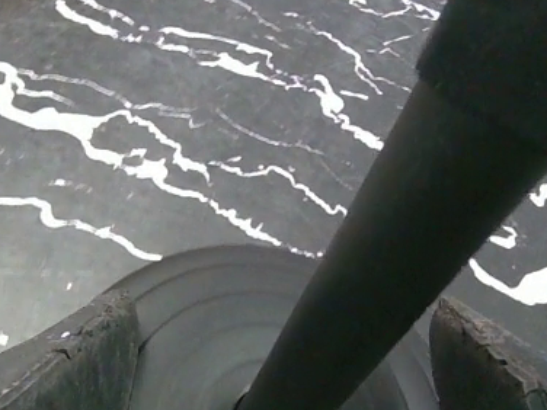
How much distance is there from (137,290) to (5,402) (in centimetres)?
9.4

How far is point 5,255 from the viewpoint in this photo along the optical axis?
6.97 inches

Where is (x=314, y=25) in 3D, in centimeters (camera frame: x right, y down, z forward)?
(1.9, -7.9, 28.0)

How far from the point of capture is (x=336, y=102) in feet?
0.827

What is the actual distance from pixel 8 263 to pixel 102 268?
0.025 m

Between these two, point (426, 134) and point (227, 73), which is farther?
point (227, 73)

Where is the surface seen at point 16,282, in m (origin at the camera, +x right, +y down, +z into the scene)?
(-0.070, 0.021, 0.173)

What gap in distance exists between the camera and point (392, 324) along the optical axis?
0.090 metres

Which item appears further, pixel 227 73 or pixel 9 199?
pixel 227 73

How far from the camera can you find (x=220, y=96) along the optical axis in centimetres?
23.8

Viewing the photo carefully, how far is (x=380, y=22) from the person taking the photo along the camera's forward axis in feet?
0.969

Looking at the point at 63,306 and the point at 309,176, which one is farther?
the point at 309,176

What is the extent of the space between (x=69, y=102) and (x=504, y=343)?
167 mm

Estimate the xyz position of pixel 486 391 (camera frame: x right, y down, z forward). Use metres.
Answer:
(0.037, 0.032, 0.106)

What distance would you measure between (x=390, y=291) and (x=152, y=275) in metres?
0.103

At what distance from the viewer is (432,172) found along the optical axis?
2.58 inches

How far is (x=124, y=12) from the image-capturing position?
0.254 metres

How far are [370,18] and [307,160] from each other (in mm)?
103

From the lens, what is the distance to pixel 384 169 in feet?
0.241

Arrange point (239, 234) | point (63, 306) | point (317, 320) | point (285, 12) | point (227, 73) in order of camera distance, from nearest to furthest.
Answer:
1. point (317, 320)
2. point (63, 306)
3. point (239, 234)
4. point (227, 73)
5. point (285, 12)

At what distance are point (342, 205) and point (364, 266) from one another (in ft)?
0.451

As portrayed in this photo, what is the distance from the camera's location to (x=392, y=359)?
184mm

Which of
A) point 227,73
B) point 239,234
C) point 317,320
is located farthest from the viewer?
point 227,73
